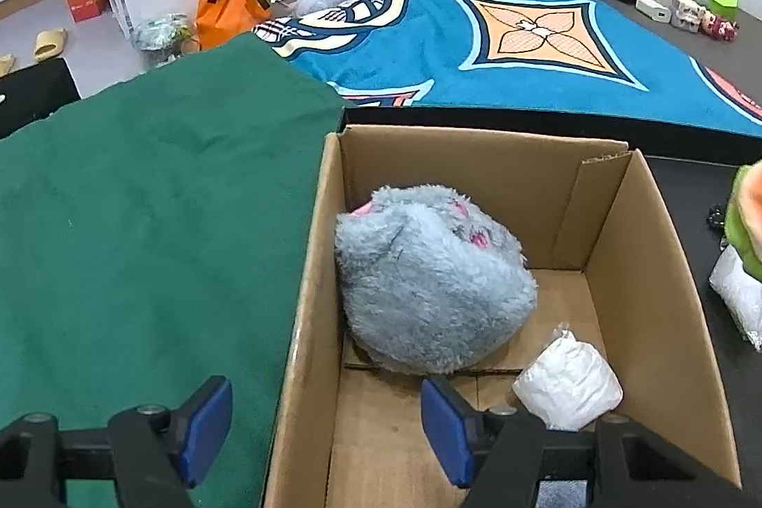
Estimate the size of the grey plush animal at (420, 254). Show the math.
Real span ~ 8.2 cm
Edges: (393, 188), (467, 365)
Span in the image = sqrt((467 - 393)**2 + (365 - 188)**2) = 192 px
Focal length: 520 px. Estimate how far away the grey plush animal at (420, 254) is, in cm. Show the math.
Depth = focal length * real span / span in the image = 520 * 8.2 / 192 = 22.2 cm
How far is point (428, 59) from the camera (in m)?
0.437
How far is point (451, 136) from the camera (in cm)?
22.5
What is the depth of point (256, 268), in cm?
31.2
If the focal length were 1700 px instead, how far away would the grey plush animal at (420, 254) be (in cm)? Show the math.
Depth = focal length * real span / span in the image = 1700 * 8.2 / 192 = 72.6 cm
